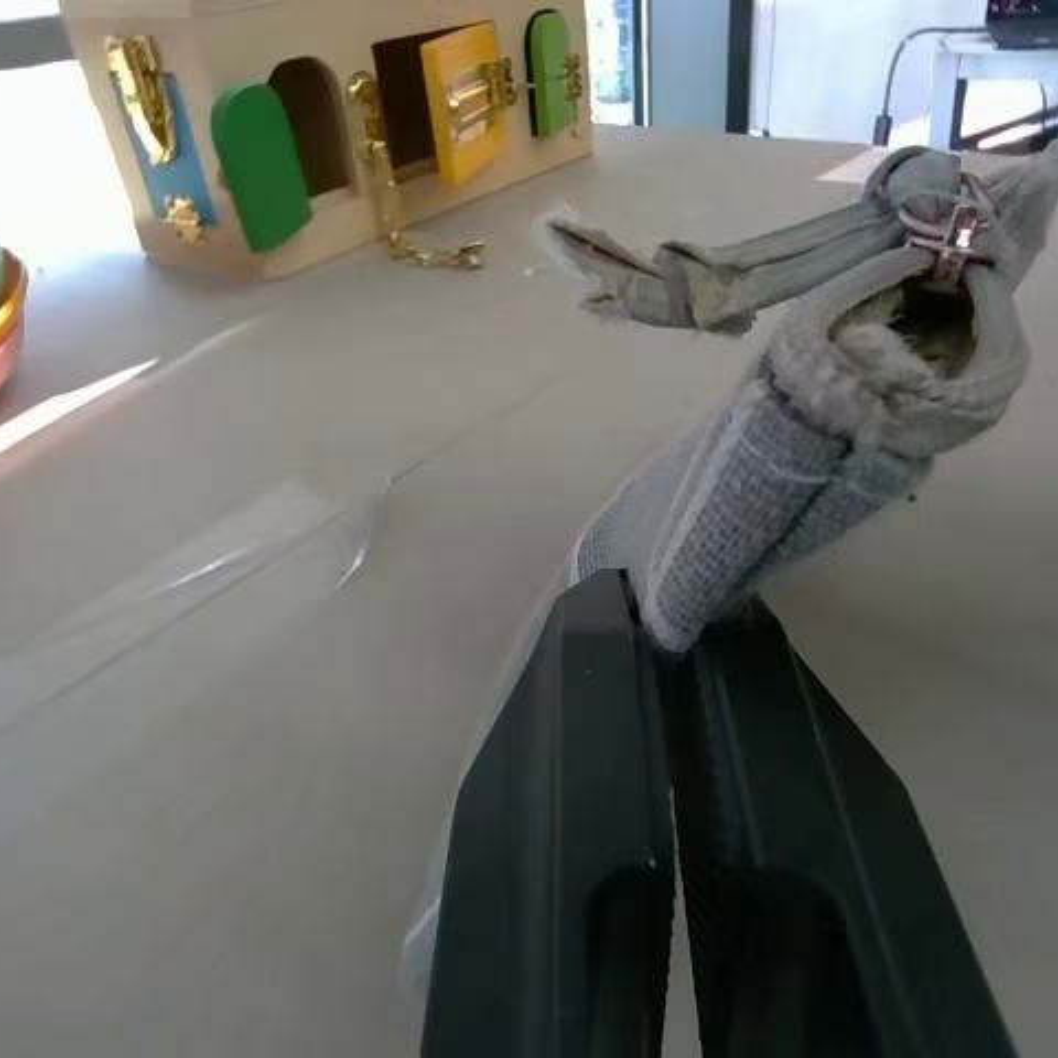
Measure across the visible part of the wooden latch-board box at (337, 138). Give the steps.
Physical size ≈ 30.2 cm
Edges: (109, 138), (589, 138)
Size in pixels = 589 − 109 = 480 px
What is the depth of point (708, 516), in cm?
6.8
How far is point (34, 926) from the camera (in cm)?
15.1
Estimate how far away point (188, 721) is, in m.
0.190
